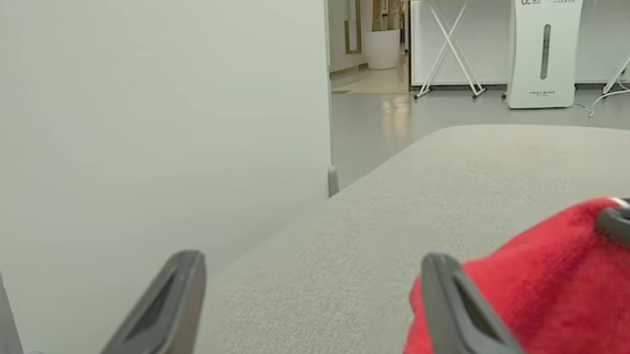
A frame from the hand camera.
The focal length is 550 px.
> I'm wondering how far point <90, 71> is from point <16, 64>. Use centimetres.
11.0 centimetres
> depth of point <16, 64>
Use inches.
25.0 inches
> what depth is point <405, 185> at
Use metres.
0.782 metres
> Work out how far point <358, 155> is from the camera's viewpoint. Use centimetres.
276.5 centimetres
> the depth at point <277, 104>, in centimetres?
118.6 centimetres
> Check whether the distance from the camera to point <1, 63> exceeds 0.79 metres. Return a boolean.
false
